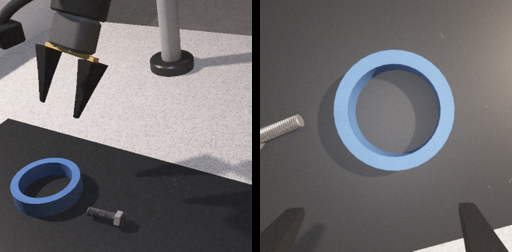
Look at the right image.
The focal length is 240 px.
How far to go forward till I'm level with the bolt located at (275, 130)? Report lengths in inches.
4.1 in
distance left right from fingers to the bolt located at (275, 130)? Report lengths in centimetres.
10.5 cm to the left
